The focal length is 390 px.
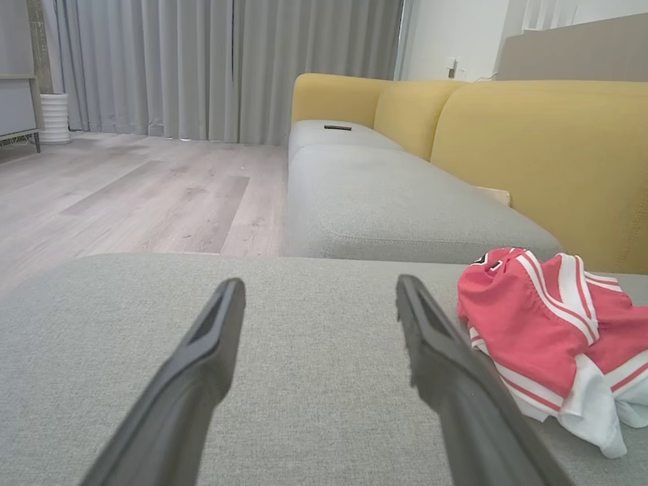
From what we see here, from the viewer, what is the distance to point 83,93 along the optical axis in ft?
11.523

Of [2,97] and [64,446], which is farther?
[2,97]

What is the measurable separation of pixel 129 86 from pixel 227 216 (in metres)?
2.601

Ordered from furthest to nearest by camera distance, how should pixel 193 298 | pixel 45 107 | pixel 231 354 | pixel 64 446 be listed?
pixel 45 107, pixel 193 298, pixel 64 446, pixel 231 354

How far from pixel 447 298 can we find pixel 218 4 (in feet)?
12.397

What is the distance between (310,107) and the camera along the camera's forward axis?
290.2 centimetres

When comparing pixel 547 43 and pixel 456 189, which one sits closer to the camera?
pixel 456 189

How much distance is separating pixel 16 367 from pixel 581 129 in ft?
3.498

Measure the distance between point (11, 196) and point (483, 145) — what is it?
6.699 feet

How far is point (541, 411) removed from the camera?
0.262m

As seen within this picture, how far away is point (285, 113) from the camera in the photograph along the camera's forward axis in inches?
147.28

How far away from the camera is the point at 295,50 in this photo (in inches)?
139.85

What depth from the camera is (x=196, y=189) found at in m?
2.103

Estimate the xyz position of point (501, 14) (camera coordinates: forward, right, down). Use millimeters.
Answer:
(1820, 835, -1079)

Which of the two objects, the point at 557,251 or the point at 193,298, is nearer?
the point at 193,298

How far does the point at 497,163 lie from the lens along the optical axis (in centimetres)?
120.3

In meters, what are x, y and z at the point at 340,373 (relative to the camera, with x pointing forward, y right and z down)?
(0.306, 0.013, 0.105)

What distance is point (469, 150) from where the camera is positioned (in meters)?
1.396

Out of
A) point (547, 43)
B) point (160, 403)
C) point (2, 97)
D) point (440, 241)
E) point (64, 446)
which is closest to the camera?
point (160, 403)

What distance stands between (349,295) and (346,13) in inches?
146.44

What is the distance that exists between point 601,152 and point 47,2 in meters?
4.126

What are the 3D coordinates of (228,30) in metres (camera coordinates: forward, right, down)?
(3.430, -0.853, -1.899)

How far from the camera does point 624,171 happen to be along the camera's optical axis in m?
0.746
